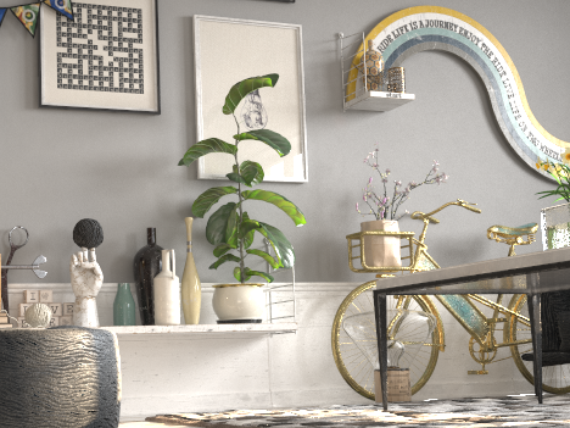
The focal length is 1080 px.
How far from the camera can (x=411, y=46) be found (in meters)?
5.71

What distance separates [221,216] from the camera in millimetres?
4878

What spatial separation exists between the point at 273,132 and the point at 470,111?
4.48 feet

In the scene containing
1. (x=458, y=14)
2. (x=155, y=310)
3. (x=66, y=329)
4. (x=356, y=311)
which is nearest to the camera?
(x=66, y=329)

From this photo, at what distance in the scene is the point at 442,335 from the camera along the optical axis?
211 inches

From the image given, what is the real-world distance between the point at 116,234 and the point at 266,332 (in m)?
0.84

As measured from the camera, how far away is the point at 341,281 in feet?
17.7

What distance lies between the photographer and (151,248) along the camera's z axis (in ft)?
15.8

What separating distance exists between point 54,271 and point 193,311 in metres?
0.65

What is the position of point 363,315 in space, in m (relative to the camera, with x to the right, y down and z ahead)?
(0.35, 0.46, 4.86)

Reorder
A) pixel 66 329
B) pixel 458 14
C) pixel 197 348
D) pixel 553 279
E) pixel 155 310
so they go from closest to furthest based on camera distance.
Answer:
pixel 66 329
pixel 553 279
pixel 155 310
pixel 197 348
pixel 458 14

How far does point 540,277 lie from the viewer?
3522 mm

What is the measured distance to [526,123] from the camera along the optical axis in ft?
19.6

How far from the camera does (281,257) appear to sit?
479cm

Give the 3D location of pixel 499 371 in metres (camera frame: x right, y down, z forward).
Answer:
(1.13, 0.83, 5.71)

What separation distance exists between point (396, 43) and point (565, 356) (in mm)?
1839

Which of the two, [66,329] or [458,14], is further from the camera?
[458,14]

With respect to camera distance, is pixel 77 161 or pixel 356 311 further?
pixel 356 311

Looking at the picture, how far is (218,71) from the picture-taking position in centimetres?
523

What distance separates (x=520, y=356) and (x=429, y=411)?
2064 millimetres

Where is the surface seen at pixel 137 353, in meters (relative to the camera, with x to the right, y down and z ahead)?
(-0.68, 0.63, 4.88)

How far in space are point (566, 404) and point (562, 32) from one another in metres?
2.82
